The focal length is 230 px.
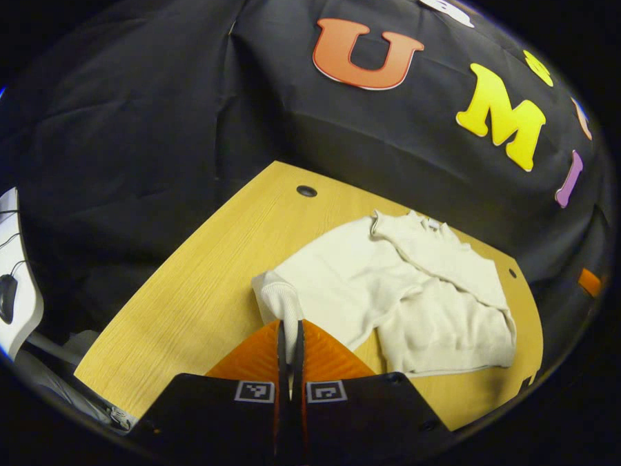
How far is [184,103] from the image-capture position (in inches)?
17.66

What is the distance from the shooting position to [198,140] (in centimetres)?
56.9

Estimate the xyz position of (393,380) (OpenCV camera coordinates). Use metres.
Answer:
(0.034, 0.065, 0.063)

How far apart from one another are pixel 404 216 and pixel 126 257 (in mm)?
958

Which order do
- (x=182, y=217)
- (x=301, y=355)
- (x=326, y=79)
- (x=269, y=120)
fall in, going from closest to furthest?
(x=301, y=355) < (x=326, y=79) < (x=269, y=120) < (x=182, y=217)

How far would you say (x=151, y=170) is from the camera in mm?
510

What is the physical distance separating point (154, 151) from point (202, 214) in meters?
0.351

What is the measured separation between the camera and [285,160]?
672mm

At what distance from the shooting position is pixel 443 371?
0.727 ft

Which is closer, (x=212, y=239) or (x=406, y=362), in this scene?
(x=406, y=362)

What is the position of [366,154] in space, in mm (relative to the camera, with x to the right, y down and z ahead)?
(165, -259, 593)

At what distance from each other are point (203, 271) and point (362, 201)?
456 mm

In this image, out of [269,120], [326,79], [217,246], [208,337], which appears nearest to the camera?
[208,337]

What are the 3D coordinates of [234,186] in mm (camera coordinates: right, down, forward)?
(-275, -195, 751)

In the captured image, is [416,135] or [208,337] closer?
[208,337]

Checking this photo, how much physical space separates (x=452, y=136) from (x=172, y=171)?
85.0 cm

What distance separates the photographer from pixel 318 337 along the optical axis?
0.115 m

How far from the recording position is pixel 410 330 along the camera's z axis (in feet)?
0.847

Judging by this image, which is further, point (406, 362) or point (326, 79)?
point (326, 79)

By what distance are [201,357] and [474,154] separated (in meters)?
0.797

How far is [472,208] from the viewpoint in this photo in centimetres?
59.3

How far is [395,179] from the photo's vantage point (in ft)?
2.028

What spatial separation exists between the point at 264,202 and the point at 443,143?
530 mm
